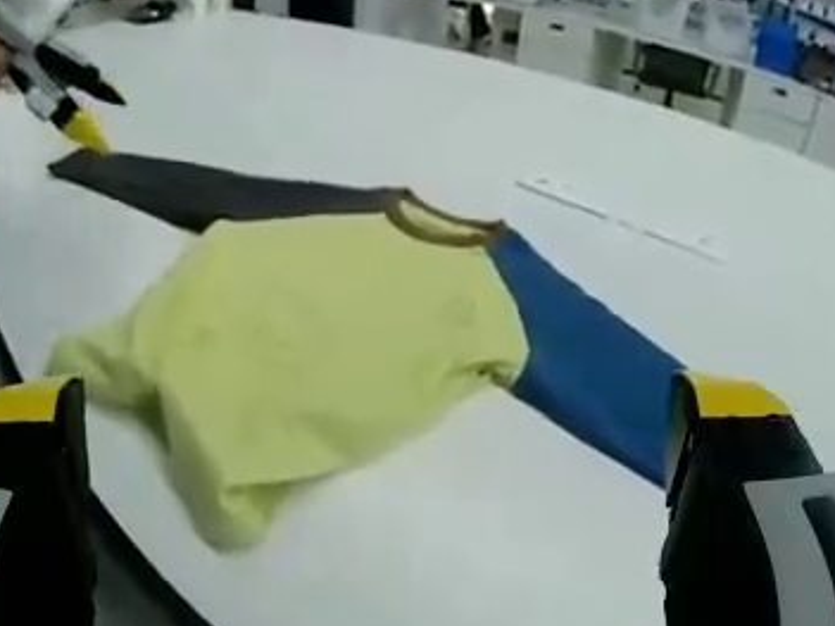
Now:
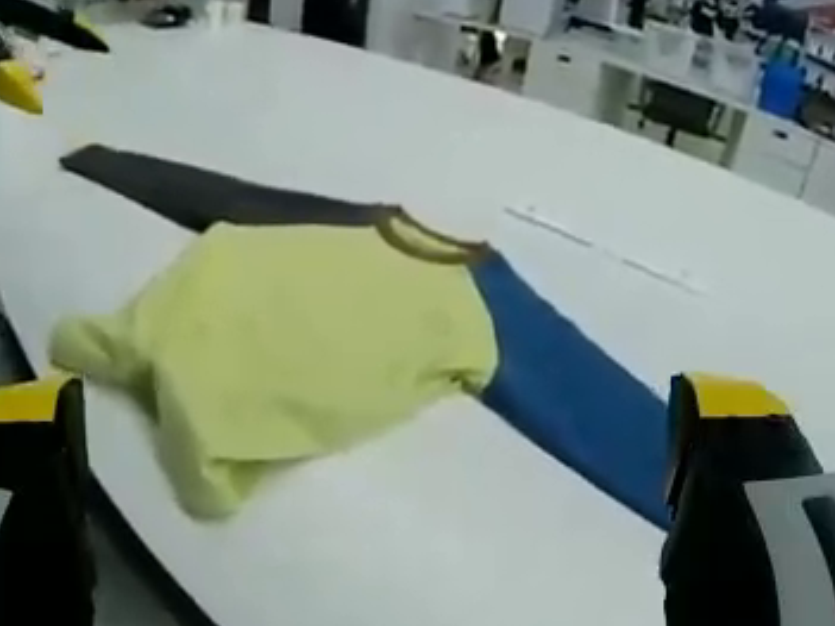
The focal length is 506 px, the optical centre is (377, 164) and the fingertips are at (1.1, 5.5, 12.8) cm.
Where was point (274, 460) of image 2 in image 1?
[296, 480]
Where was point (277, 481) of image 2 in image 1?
[301, 503]
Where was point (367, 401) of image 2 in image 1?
[391, 405]
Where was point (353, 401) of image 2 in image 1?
[376, 406]
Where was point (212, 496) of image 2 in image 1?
[232, 525]
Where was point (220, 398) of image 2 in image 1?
[232, 417]
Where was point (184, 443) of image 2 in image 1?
[198, 469]
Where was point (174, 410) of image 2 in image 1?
[184, 433]
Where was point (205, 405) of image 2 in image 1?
[217, 425]
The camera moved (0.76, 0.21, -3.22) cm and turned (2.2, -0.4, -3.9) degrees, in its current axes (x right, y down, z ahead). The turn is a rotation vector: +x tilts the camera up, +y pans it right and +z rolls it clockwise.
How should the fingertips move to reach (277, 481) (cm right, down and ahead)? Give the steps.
Match in image 1: (301, 503)
Lens distortion: too large to triangulate
Depth by eye ≈ 27.5 cm
Right of the camera ≈ -6.4 cm
Down from the camera ≈ 20.4 cm
From the fingertips = (right, down, depth) - fingertips = (-6.4, 20.4, 27.5) - (1.1, 5.5, 12.8) = (-7.5, 14.9, 14.7) cm
Between the fingers? no
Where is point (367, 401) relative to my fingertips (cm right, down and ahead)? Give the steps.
Match in image 1: (391, 405)
Lens distortion: significant, but it mostly cancels in the depth
Without the rotation = (391, 405) rotated by (-2.2, 0.4, 3.9) degrees = (377, 430)
Parallax in y = 430 - 401 = 29 px
Pixels from centre = 430 - 164 = 266 px
Depth = (focal length × move down - pixels from centre × move ahead) / parallax = (506 × 0.21 - 266 × (-3.22)) / 29 = (106.26 - (-856.52)) / 29 = 962.78 / 29 = 33.2 cm
Right of the camera ≈ -0.7 cm
Down from the camera ≈ 16.8 cm
From the fingertips = (right, down, depth) - fingertips = (-0.7, 16.8, 33.2) - (1.1, 5.5, 12.8) = (-1.8, 11.3, 20.4) cm
Between the fingers? no
